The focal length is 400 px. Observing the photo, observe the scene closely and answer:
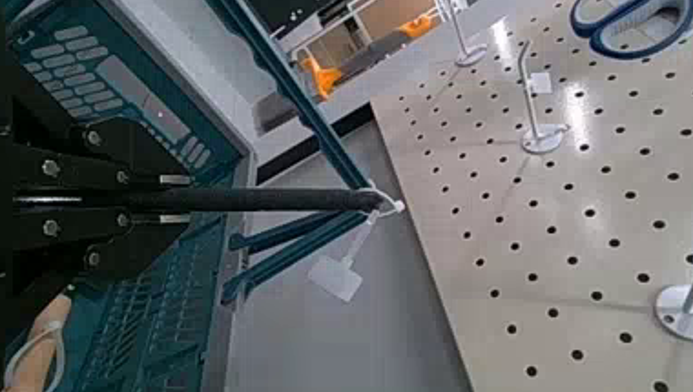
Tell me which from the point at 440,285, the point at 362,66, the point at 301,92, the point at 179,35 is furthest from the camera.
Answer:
the point at 179,35

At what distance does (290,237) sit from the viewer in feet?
0.93

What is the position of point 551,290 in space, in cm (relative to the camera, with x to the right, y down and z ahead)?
(14.1, 6.5, 26.8)

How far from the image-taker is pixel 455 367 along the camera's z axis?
0.31 m

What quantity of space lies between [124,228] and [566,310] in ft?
0.85

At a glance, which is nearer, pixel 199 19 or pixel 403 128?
pixel 403 128

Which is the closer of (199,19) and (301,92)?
(301,92)

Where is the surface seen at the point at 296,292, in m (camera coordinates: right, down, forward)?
(-0.056, 0.108, 0.440)

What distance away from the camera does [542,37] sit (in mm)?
427

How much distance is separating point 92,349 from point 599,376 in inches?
14.12

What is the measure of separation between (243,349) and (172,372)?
194 millimetres

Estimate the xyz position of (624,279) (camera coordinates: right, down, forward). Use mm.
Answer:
(179, 54, 249)

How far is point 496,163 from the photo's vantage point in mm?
358

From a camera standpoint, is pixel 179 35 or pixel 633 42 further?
pixel 179 35

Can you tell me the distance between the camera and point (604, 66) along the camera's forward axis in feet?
1.18

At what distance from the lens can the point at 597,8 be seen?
28.6cm

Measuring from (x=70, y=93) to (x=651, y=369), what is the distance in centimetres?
44.5

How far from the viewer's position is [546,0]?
464 millimetres

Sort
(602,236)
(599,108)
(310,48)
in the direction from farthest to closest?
(310,48), (599,108), (602,236)

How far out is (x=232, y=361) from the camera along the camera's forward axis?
22.9cm

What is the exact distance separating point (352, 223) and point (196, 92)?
0.638ft

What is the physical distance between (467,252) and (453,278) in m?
0.02

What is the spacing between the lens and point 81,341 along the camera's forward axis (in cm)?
31.3
